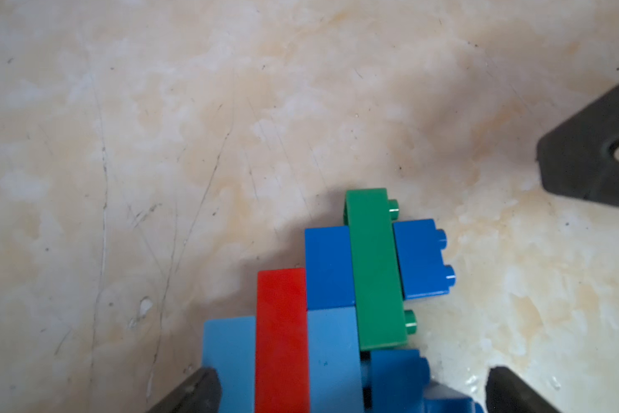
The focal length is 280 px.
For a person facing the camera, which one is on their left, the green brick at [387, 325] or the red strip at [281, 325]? The green brick
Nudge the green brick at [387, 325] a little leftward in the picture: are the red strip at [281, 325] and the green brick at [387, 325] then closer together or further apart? Closer together
